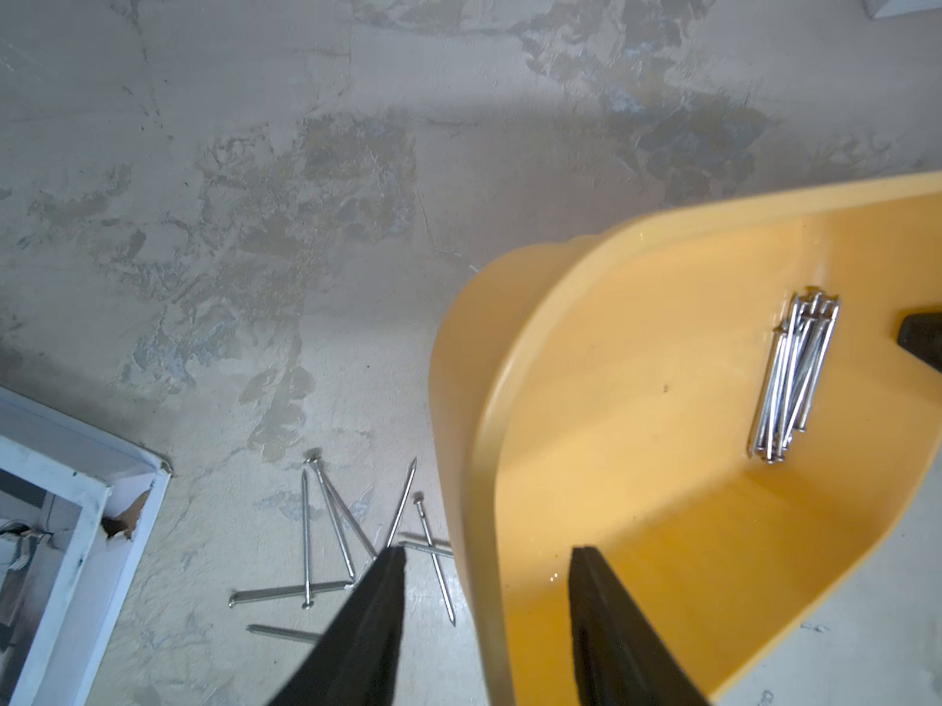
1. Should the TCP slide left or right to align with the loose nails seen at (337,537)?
left
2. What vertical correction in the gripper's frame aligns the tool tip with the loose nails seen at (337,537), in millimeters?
down 120 millimeters
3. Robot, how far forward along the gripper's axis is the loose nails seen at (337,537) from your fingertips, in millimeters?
104 millimeters
